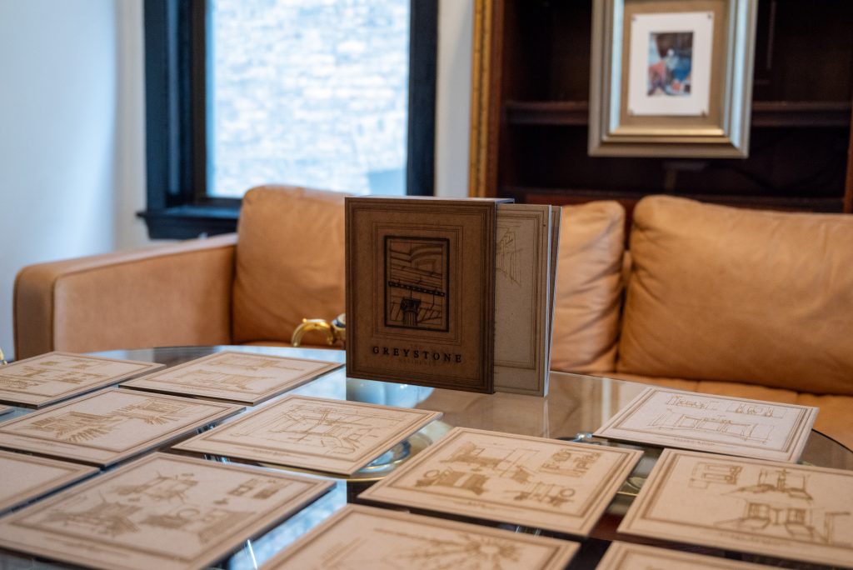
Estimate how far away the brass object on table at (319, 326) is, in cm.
130.6
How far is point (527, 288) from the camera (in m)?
1.023
